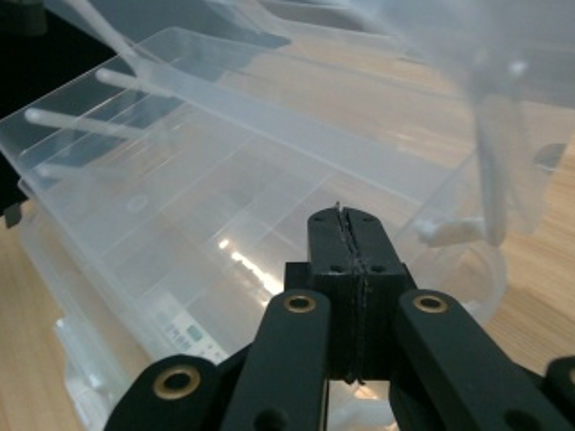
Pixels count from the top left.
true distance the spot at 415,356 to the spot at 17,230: 565 mm
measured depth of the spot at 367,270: 83 mm
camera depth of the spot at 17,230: 502 mm
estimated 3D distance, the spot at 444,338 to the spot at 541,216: 319 mm
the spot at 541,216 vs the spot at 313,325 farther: The spot at 541,216
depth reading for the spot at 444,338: 64 mm
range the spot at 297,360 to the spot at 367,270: 30 mm
